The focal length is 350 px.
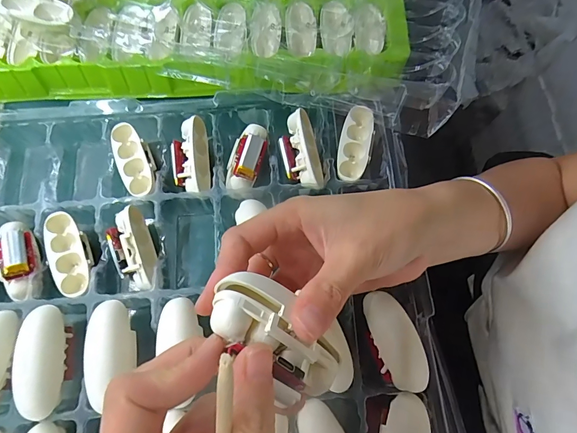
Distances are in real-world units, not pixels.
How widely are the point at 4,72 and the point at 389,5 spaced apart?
1.124 ft

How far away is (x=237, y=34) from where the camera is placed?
0.984ft

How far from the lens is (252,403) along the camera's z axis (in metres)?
0.119

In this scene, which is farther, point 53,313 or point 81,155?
point 81,155

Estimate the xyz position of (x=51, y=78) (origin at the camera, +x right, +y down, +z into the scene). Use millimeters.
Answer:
(-208, -121, 308)

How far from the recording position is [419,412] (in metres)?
0.216

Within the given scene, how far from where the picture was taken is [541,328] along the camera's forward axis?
0.234 metres

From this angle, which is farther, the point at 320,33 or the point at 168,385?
the point at 320,33

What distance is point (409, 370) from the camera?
213mm

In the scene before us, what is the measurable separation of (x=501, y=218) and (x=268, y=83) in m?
0.200

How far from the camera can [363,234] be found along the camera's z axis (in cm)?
16.5

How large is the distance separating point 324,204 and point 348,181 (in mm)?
90

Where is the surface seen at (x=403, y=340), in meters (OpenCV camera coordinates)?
(0.072, 0.078, 0.222)

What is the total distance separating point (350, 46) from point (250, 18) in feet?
0.318

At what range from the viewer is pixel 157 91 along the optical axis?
0.315 metres

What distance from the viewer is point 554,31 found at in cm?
93.1

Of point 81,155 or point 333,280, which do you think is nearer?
point 333,280

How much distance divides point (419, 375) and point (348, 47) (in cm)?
25.4

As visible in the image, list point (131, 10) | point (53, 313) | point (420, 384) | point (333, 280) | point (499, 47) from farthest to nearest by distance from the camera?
point (499, 47), point (131, 10), point (53, 313), point (420, 384), point (333, 280)

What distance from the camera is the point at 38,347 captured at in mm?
218

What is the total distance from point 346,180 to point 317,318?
14.7 centimetres

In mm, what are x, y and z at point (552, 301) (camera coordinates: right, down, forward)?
(171, 56, 232)

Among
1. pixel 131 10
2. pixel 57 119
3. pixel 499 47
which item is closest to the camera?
pixel 57 119
